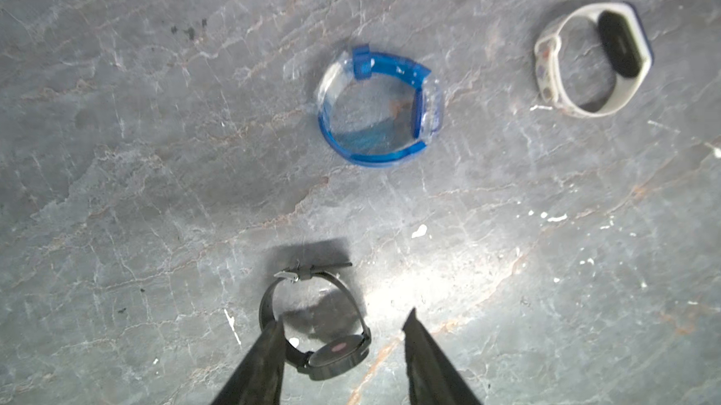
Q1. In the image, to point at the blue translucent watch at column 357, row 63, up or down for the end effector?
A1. up

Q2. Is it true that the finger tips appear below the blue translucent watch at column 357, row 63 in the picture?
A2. yes

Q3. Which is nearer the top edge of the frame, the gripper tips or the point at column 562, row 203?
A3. the point at column 562, row 203

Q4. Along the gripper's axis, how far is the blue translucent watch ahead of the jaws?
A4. approx. 0.119 meters

